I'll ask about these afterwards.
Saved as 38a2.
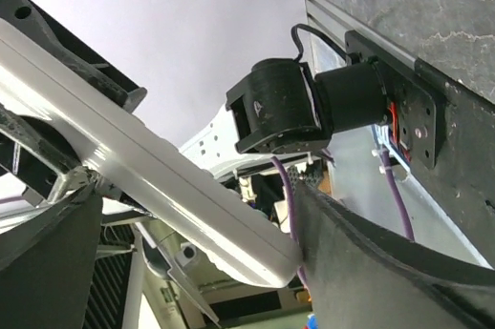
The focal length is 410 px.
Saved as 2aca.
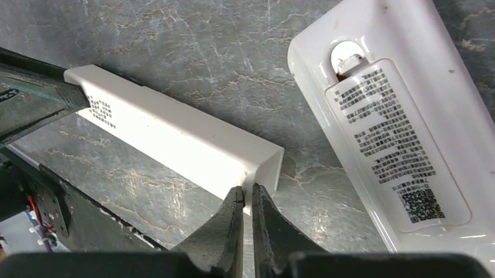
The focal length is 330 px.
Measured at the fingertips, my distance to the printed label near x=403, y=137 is 0.072 metres.
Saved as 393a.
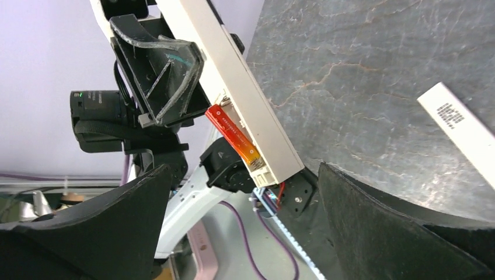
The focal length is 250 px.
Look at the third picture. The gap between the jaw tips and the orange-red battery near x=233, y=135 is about 0.022 metres.
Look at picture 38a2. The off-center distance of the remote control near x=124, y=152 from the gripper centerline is 0.022 metres left.
